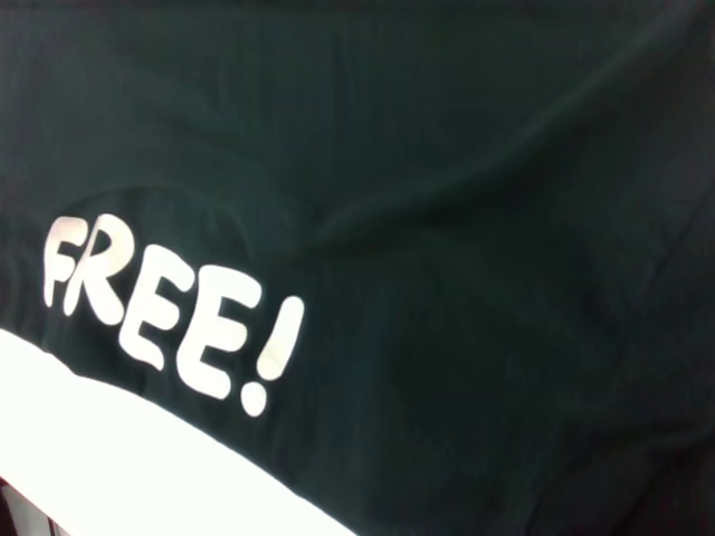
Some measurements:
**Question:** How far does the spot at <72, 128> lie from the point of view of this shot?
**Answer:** 38.1 centimetres

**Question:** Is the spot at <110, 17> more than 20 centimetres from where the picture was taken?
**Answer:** yep

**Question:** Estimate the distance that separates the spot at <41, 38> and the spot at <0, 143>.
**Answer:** 6.8 centimetres

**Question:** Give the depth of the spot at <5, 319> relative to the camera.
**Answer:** 40.7 centimetres

